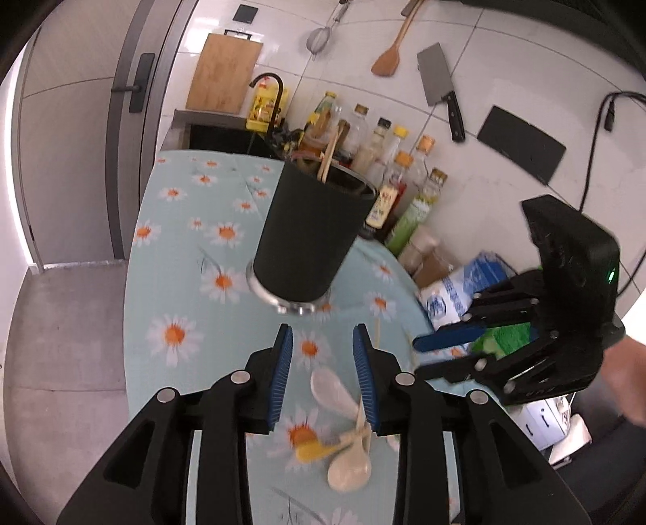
Prompt: Give a pixel on a beige spoon, and its distance along the optical axis in centimeters. Write "can't see it" for anything that's not in the picture.
Response: 351,470, 16.8 cm

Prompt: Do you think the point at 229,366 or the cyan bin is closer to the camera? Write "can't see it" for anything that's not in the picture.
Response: can't see it

Prompt: Find a sink. Give the pixel, then the depth in centimeters. Write "can't see it" for anything that's not in the picture.
Response: 226,135, 91.7 cm

Prompt: Point to the blue-white bag, then give the depth in centimeters. Write "can't see it" for anything that's not in the picture.
Response: 456,291, 38.6 cm

